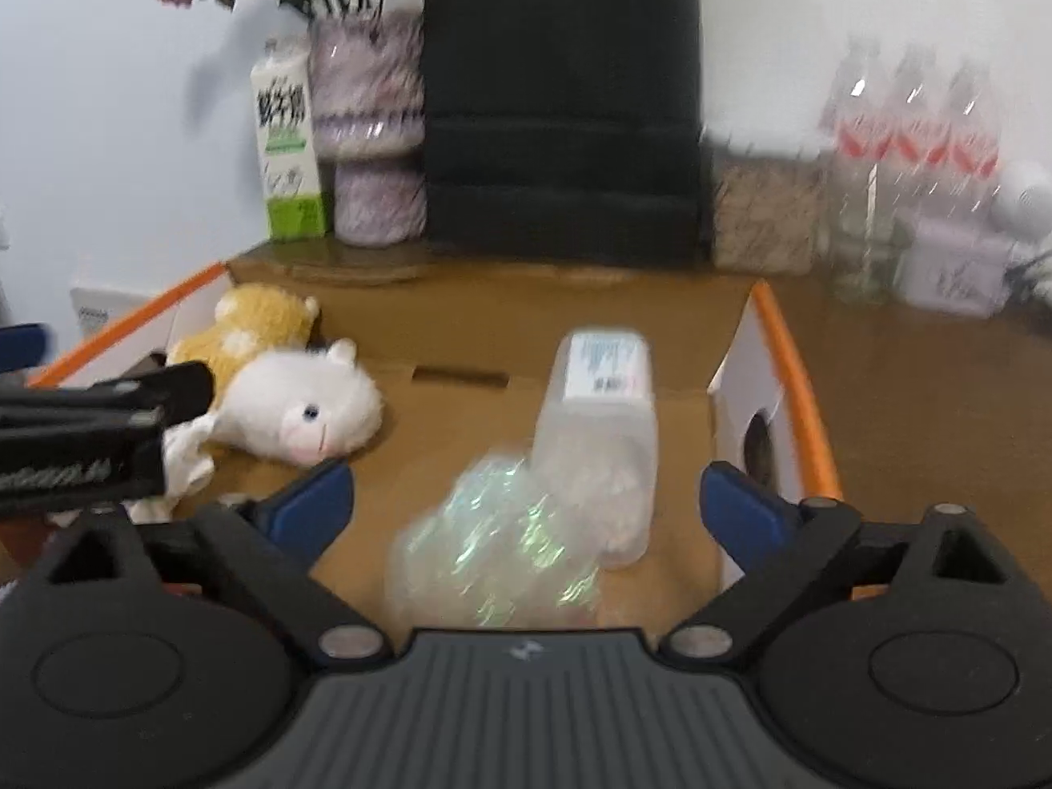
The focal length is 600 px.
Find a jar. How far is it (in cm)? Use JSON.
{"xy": [600, 421], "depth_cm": 20.5}
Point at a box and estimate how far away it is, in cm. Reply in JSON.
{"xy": [797, 381], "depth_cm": 20.5}
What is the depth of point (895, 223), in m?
0.443
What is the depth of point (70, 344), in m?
1.132
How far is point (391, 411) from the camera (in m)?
0.326
